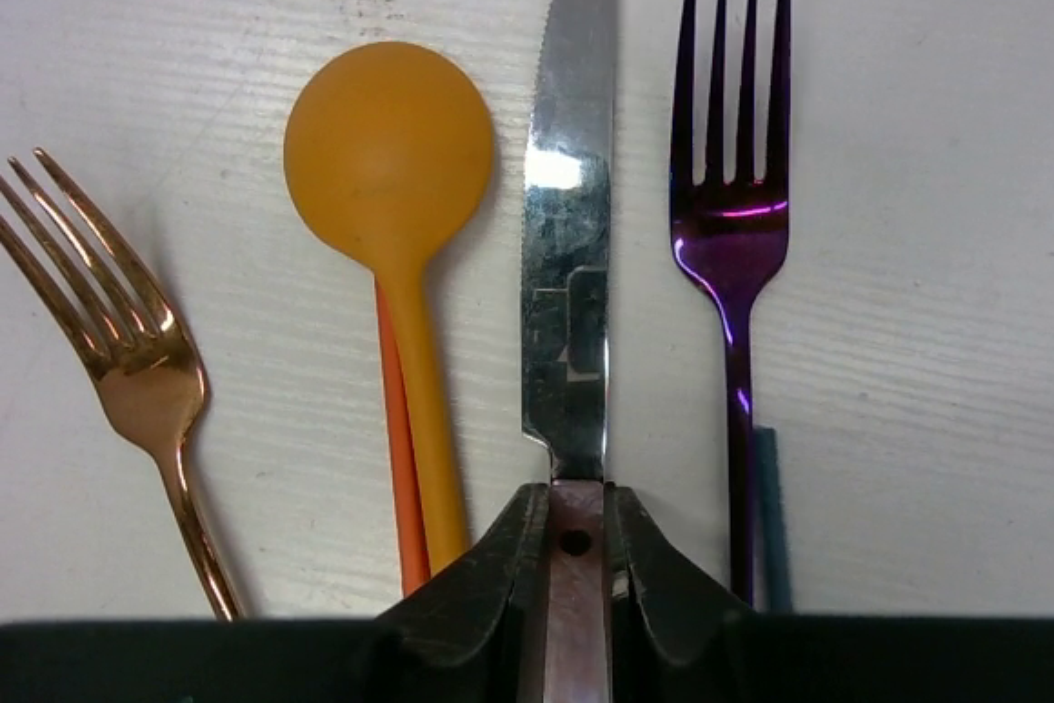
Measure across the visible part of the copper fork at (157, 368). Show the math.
True size ≈ 2.4 cm
Edge pixels: (100, 401), (195, 347)
Apparent size = √((195 − 100)² + (401 − 347)²) = 109 px
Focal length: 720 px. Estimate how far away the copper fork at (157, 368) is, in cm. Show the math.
Depth = focal length × true size ÷ apparent size = 720 × 2.4 ÷ 109 = 15.9 cm
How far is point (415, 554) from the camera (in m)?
0.150
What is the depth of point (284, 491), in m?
0.153
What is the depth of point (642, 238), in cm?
14.4
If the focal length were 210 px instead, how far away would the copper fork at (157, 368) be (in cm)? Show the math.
Depth = focal length × true size ÷ apparent size = 210 × 2.4 ÷ 109 = 4.6 cm
